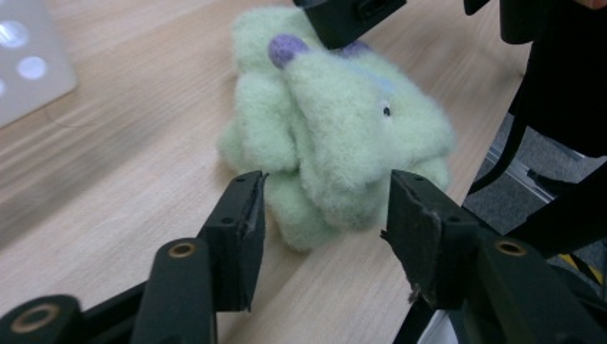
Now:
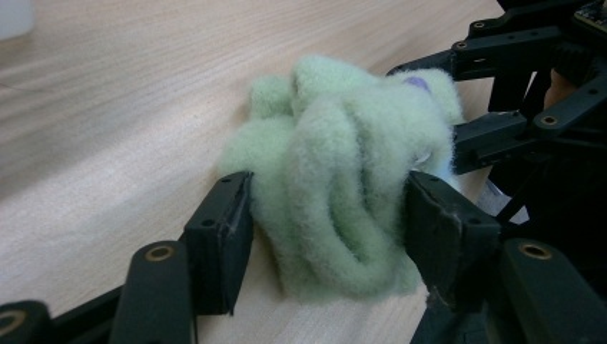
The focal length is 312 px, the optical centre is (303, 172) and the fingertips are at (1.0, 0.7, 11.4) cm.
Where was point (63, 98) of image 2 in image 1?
[102, 127]
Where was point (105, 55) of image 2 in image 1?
[127, 91]
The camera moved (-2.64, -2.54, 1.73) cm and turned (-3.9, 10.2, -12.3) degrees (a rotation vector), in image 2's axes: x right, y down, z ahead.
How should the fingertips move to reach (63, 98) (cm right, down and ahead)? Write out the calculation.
Match in image 1: (102, 127)
Lens distortion: small
Corrected for the turn = (102, 127) rotated by (3.9, -10.2, 12.3) degrees = (28, 41)
Parallax in y = 41 - 98 = -57 px
Pixels from centre = 41 - 172 = -131 px
Depth = (focal length × move down - pixels from centre × move ahead) / parallax = (312 × (-2.54) - (-131) × 1.73) / (-57) = (-792.48 - (-226.63)) / (-57) = -565.85 / (-57) = 9.9 cm
Right of the camera = (x - centre x) × depth / focal length = (63 - 303) × 9.9 / 312 = -7.6 cm
Down from the camera = (y - centre y) × depth / focal length = (98 - 172) × 9.9 / 312 = -2.3 cm
From the fingertips = (right, down, depth) - fingertips = (-7.6, -2.3, 9.9) - (1.0, 0.7, 11.4) = (-8.6, -3.0, -1.5) cm
Would the fingertips close on that exact spot? no
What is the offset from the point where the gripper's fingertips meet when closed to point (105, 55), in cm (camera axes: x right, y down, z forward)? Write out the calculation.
Match in image 1: (127, 91)
Lens distortion: small
Corrected for the turn = (127, 91) rotated by (3.9, -10.2, 12.3) degrees = (67, 8)
Parallax in y = 8 - 55 = -47 px
Pixels from centre = 8 - 172 = -164 px
Depth = (focal length × move down - pixels from centre × move ahead) / parallax = (312 × (-2.54) - (-164) × 1.73) / (-47) = (-792.48 - (-283.72)) / (-47) = -508.76 / (-47) = 10.8 cm
Right of the camera ≈ -7.0 cm
Down from the camera ≈ -4.1 cm
From the fingertips = (right, down, depth) - fingertips = (-7.0, -4.1, 10.8) - (1.0, 0.7, 11.4) = (-8.0, -4.8, -0.6) cm
Would the fingertips close on that exact spot? no
